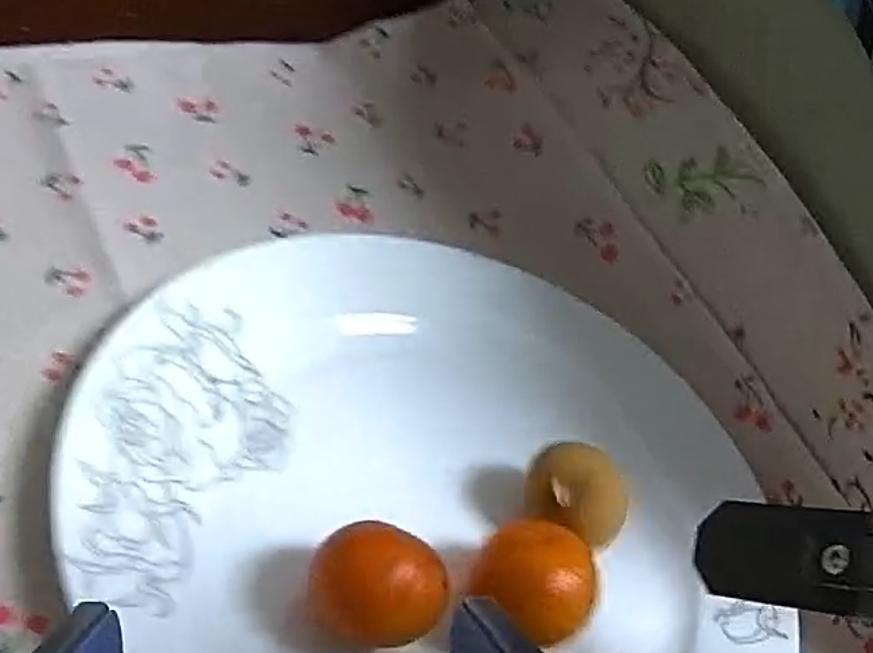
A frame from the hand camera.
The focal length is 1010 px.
In the image, should the white plate near column 314, row 383 move up or down to reach the tangerine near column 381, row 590?
down
Looking at the gripper camera image, is the tangerine narrower than 0.8 in? Yes or no?
no
